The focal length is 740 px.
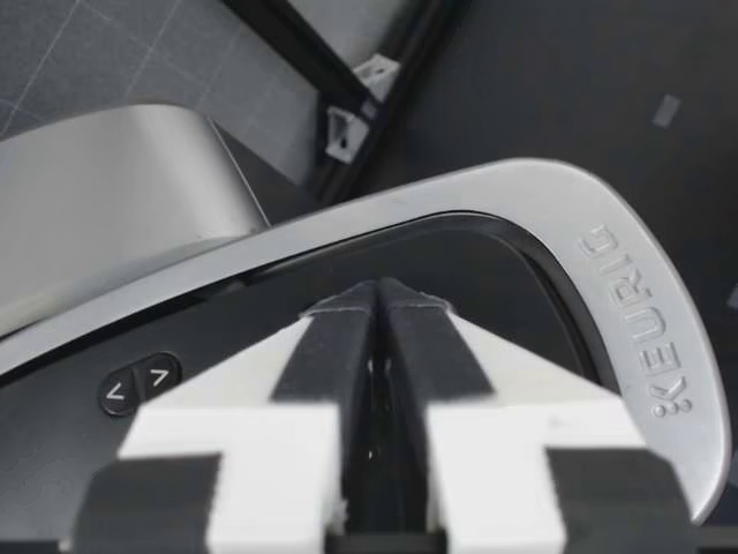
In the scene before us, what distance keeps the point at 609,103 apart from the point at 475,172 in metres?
0.319

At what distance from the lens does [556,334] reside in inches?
6.28

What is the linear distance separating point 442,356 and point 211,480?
34 millimetres

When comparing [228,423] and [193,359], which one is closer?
[228,423]

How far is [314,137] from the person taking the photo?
489mm

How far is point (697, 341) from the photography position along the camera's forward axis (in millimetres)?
158

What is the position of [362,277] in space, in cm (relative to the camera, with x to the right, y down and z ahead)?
(-0.7, 0.1, 16.9)

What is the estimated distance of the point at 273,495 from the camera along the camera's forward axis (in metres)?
0.056

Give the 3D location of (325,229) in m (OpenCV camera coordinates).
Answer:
(-0.016, -0.010, 0.174)

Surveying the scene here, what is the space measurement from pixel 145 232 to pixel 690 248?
0.327 metres

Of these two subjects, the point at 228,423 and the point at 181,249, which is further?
the point at 181,249

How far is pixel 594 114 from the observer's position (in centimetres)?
46.0

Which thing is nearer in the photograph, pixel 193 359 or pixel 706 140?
pixel 193 359

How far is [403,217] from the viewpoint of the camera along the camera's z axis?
6.74 inches

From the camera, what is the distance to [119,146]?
8.46 inches

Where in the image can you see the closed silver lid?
(554, 221)

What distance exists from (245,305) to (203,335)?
0.040 feet

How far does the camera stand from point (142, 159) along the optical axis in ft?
0.703
